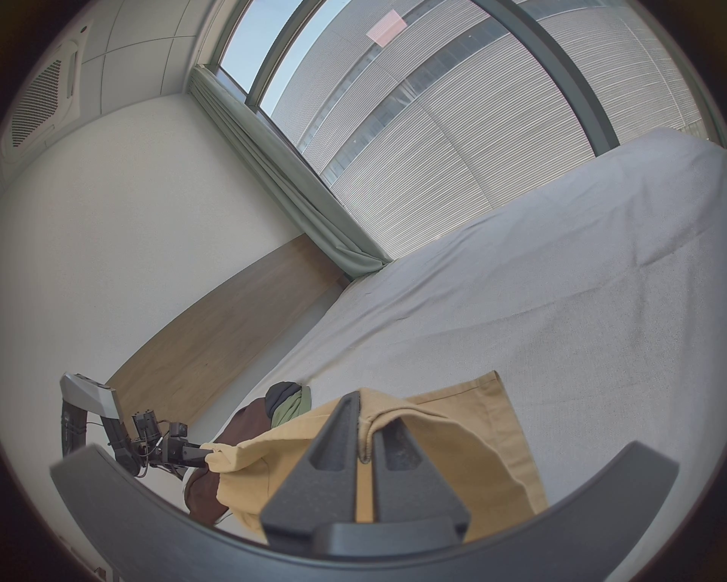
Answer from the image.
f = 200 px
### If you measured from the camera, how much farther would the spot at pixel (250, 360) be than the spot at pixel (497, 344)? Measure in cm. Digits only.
60.0

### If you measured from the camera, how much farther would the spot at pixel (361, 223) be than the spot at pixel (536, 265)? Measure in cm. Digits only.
90.0

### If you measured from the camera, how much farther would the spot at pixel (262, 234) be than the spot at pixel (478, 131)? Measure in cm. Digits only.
46.9

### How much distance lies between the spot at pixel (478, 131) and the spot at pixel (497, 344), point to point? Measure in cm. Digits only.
96.5

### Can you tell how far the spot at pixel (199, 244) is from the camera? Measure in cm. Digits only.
86.5

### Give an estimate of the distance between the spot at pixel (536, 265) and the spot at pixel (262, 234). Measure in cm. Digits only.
129.5

